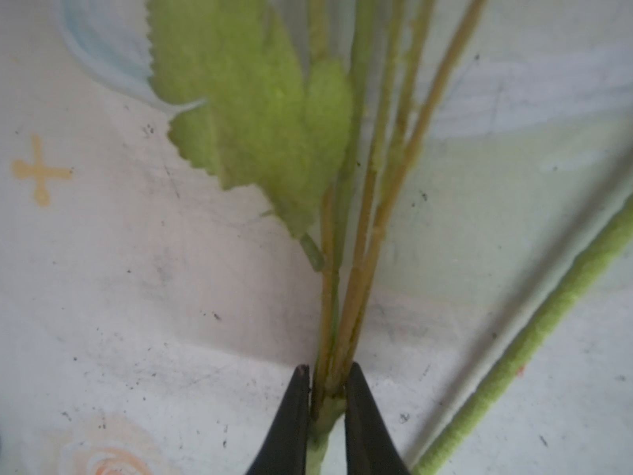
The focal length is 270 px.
Camera distance of pixel x=451, y=415?
(A) 10 centimeters (B) 22 centimeters (C) 5 centimeters (D) 47 centimeters

(A)

What's the distance to pixel x=577, y=384 from the camera position?
(A) 6 centimeters (B) 9 centimeters

(B)

Depth to pixel x=394, y=420, please.
(A) 5 centimeters (B) 2 centimeters (C) 1 centimeter (D) 10 centimeters

(D)

